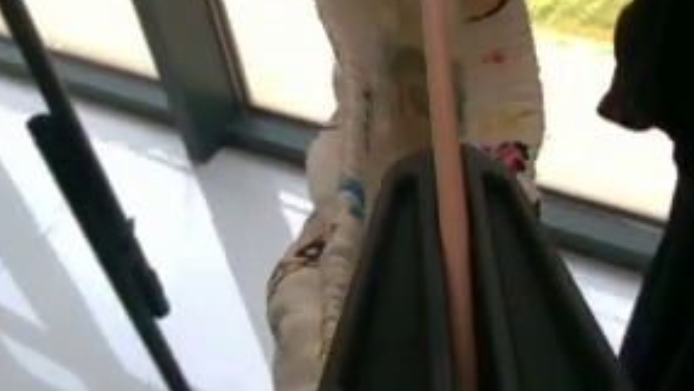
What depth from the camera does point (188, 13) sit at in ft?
4.246

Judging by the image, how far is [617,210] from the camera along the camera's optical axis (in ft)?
3.815

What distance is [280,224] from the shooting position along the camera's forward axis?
4.316 ft

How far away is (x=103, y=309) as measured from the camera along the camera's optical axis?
1261 mm

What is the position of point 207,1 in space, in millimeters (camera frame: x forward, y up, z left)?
(1318, 324, 232)

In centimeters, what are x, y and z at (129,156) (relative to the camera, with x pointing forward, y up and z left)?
(149.8, 7.4, 40.8)

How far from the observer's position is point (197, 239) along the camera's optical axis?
1324mm

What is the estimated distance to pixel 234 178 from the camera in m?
1.407

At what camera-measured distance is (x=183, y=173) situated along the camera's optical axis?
4.716 feet

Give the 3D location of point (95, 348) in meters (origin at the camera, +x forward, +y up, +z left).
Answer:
(1.213, -0.233, 0.382)

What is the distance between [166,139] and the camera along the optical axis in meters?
1.511

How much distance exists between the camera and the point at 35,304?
129.0 cm

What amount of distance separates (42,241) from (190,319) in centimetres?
35.1
